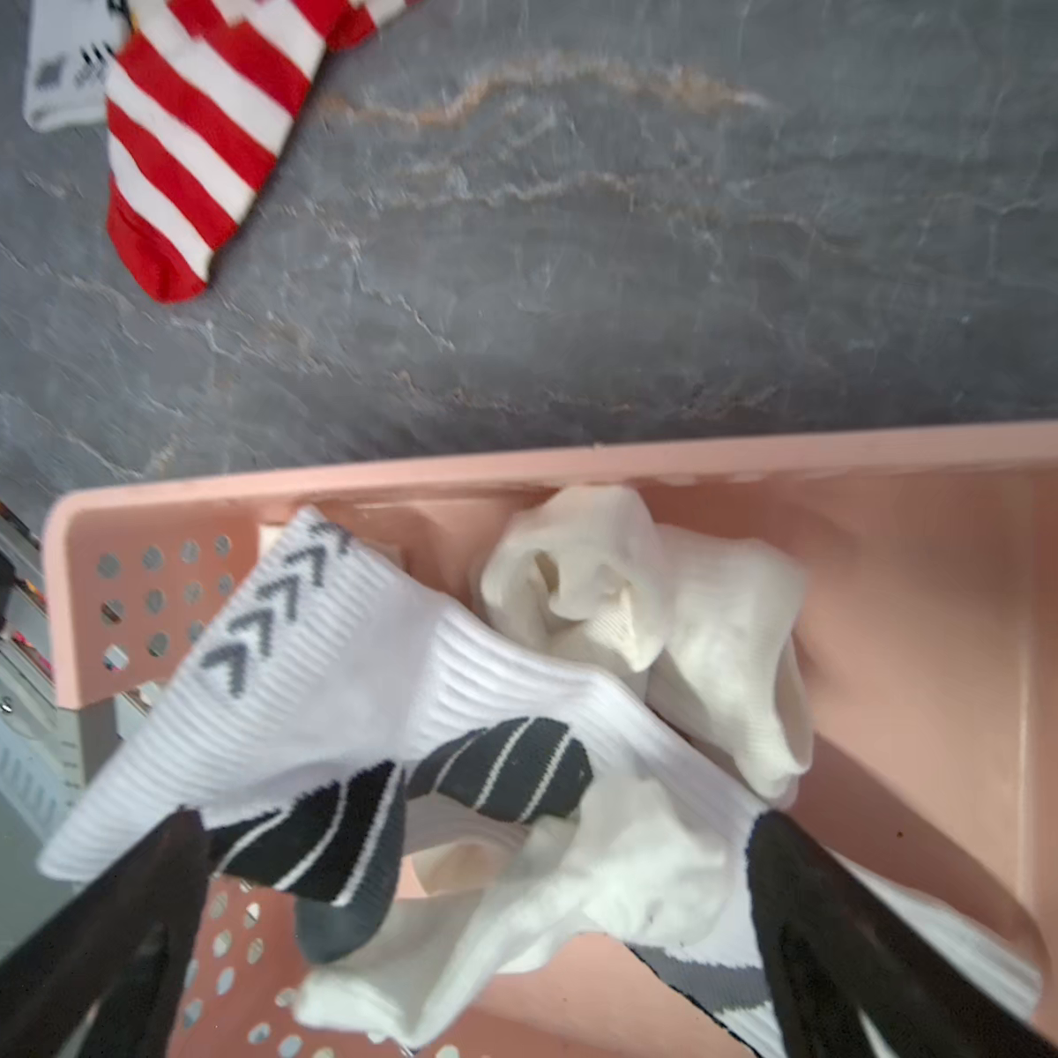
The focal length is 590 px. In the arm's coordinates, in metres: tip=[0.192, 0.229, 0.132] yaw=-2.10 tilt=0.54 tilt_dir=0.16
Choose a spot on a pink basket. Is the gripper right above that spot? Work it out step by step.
Pink basket: at (1057, 629)
Going straight down, the gripper lands at: (558, 713)
Offset right in the image ≈ 0.120 m
Offset up in the image ≈ 0.020 m
Image right, in the arm's axes = (cos(yaw), sin(yaw)) = (cos(-2.10), sin(-2.10)) = (-0.505, -0.863)
Image up, in the arm's axes = (-sin(yaw), cos(yaw)) = (0.863, -0.505)
Move = offset right × image right + offset up × image up = 0.120 × (-0.505, -0.863) + 0.020 × (0.863, -0.505) = (-0.043, -0.114) m
New position = tip + move = (0.192, 0.229) + (-0.043, -0.114) = (0.149, 0.115) m
Length of the move = √((-0.043)² + (-0.114)²) = 0.122 m
Lined up (within 0.02 m)? 0.122 ≥ 0.02, so no
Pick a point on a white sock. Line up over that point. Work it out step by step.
White sock: at (663, 604)
Going straight down, the gripper lands at: (558, 713)
Offset right in the image ≈ 0.025 m
Offset up in the image ≈ 0.027 m
Image right, in the arm's axes = (cos(yaw), sin(yaw)) = (cos(-2.10), sin(-2.10)) = (-0.505, -0.863)
Image up, in the arm's axes = (-sin(yaw), cos(yaw)) = (0.863, -0.505)
Move = offset right × image right + offset up × image up = 0.025 × (-0.505, -0.863) + 0.027 × (0.863, -0.505) = (0.011, -0.035) m
New position = tip + move = (0.192, 0.229) + (0.011, -0.035) = (0.203, 0.194) m
Length of the move = √(0.011² + (-0.035)²) = 0.037 m
Lined up before moving (within 0.02 m)? 0.037 ≥ 0.02, so no
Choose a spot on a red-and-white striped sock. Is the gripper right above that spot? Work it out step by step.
Red-and-white striped sock: at (211, 82)
Going straight down, the gripper lands at: (558, 713)
Offset right in the image ≈ -0.146 m
Offset up in the image ≈ 0.197 m
Image right, in the arm's axes = (cos(yaw), sin(yaw)) = (cos(-2.10), sin(-2.10)) = (-0.505, -0.863)
Image up, in the arm's axes = (-sin(yaw), cos(yaw)) = (0.863, -0.505)
Move = offset right × image right + offset up × image up = -0.146 × (-0.505, -0.863) + 0.197 × (0.863, -0.505) = (0.244, 0.027) m
New position = tip + move = (0.192, 0.229) + (0.244, 0.027) = (0.436, 0.256) m
Length of the move = √(0.244² + 0.027²) = 0.245 m
Lined up (within 0.02 m)? 0.245 ≥ 0.02, so no
